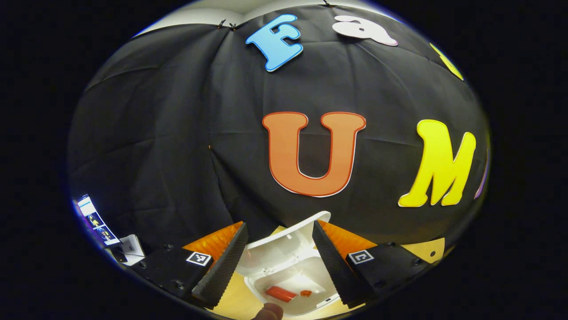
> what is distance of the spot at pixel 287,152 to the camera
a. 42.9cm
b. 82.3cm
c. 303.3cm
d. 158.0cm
a. 42.9cm
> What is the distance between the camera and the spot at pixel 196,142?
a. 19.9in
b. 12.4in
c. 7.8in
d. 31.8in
a. 19.9in
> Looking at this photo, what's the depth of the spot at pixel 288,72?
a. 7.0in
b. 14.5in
b. 14.5in
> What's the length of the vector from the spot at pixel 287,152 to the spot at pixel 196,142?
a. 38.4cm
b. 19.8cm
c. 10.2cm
a. 38.4cm
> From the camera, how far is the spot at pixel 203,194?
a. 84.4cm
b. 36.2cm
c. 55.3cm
c. 55.3cm
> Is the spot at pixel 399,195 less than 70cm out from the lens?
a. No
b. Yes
b. Yes
